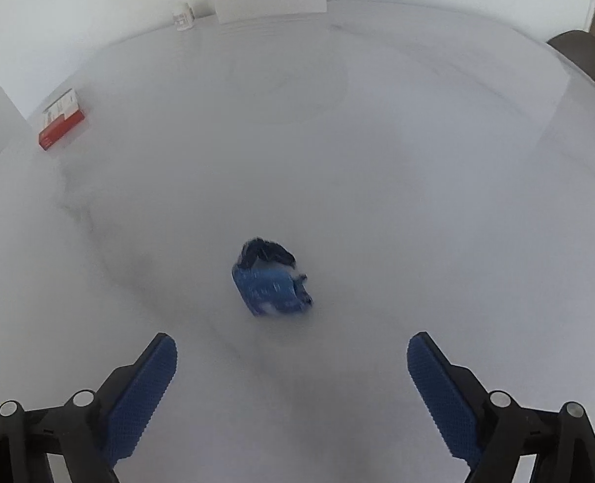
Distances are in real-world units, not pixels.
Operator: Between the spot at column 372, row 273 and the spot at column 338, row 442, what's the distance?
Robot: The distance is about 10.6 centimeters.
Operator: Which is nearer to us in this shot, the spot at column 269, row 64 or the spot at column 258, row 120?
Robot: The nearer one is the spot at column 258, row 120.
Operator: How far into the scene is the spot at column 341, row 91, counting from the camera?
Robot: Roughly 28.0 centimeters.
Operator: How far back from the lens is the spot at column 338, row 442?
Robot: The spot at column 338, row 442 sits about 14.1 centimeters away.
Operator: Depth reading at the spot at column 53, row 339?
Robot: Roughly 18.5 centimeters.
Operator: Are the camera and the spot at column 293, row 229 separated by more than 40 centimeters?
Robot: nope
